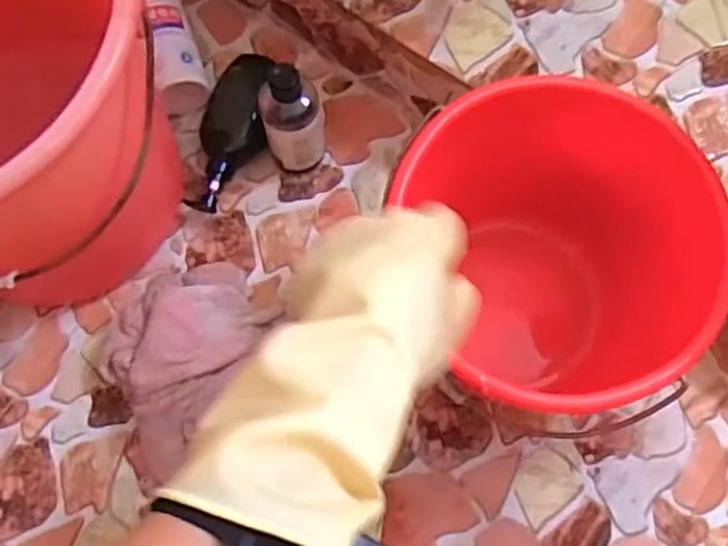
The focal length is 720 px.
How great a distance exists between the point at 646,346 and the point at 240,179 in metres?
0.471

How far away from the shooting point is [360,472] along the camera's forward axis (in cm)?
31.5

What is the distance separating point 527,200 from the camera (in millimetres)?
709

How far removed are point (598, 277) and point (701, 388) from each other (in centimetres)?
15.1

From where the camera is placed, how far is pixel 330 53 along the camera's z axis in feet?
2.734

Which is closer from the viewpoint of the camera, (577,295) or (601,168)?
(601,168)

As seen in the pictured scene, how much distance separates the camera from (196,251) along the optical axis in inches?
30.54

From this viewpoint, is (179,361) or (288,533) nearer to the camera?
(288,533)

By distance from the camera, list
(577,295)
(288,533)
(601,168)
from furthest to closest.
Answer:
(577,295) > (601,168) > (288,533)

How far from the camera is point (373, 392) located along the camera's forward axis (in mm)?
341

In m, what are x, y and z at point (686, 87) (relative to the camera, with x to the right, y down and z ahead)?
(0.309, -0.177, 0.685)

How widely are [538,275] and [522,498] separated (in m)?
0.225

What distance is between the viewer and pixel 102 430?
710mm

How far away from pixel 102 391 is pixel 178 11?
426 mm

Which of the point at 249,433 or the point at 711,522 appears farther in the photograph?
the point at 711,522

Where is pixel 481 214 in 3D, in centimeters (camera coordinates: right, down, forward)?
(11.8, -5.9, 72.7)

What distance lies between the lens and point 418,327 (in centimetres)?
37.1

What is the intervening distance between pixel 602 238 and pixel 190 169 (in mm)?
449

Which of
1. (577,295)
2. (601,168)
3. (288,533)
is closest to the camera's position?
(288,533)

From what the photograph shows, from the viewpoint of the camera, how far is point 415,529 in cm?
67.4

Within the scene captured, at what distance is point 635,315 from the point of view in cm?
73.8

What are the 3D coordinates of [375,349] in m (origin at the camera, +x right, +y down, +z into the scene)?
(0.006, 0.037, 0.353)

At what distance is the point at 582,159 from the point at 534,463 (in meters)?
0.295
